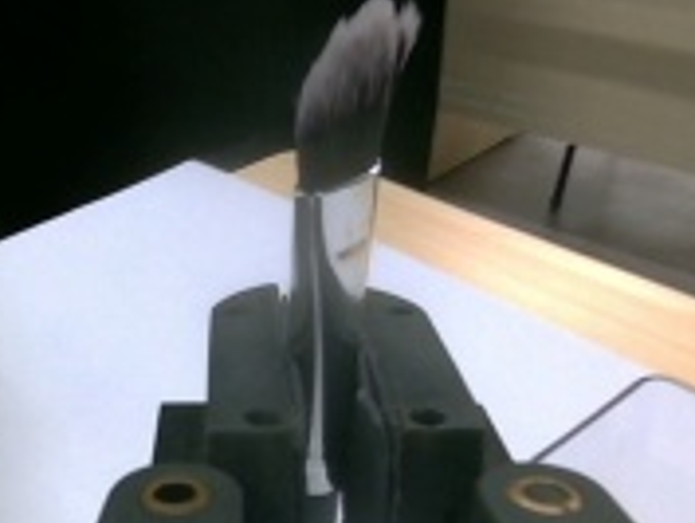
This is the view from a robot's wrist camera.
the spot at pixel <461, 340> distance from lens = 17.4 inches.
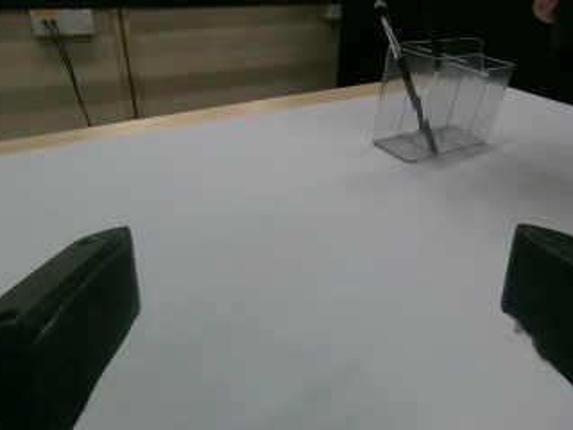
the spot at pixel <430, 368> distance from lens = 7.7 inches.
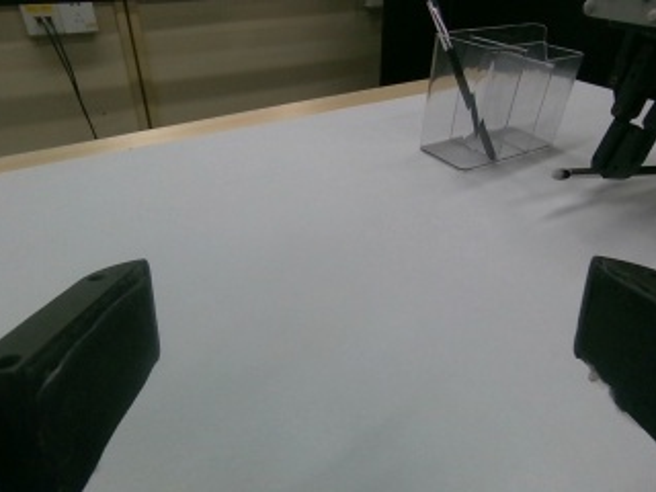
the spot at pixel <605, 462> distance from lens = 6.9 inches.
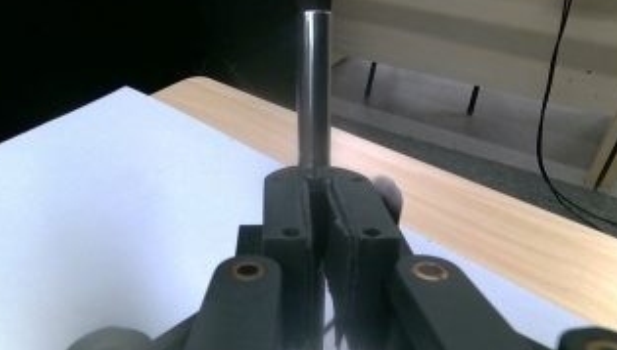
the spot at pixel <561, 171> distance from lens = 56.3 inches.
